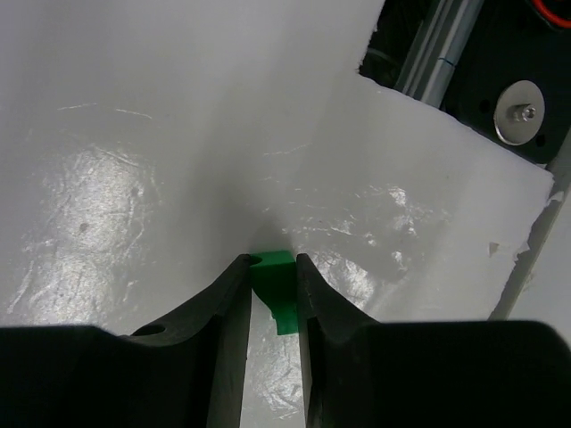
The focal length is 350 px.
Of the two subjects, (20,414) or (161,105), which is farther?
(161,105)

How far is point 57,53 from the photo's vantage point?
11.9 centimetres

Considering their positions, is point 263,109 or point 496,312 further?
point 496,312

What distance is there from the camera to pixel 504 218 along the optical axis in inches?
7.37

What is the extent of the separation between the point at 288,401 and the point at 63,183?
14.0 centimetres

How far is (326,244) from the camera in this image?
16.1cm

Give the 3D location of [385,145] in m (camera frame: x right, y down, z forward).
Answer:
(0.044, -0.032, 0.159)

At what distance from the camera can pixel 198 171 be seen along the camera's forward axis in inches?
5.49

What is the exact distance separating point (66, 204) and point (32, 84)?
0.140ft

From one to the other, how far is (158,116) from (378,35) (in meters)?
0.101

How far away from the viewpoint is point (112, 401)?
0.133 ft

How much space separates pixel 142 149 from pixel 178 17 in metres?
0.050

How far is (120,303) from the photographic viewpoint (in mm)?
141

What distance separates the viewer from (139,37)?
12.4cm

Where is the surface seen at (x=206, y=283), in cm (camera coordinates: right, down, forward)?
(-3.4, 2.9, 15.0)

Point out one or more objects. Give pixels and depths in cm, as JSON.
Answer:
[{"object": "white board", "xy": [135, 134], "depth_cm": 13.1}, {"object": "green brick", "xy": [278, 295], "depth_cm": 13.9}]

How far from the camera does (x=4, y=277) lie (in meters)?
0.128
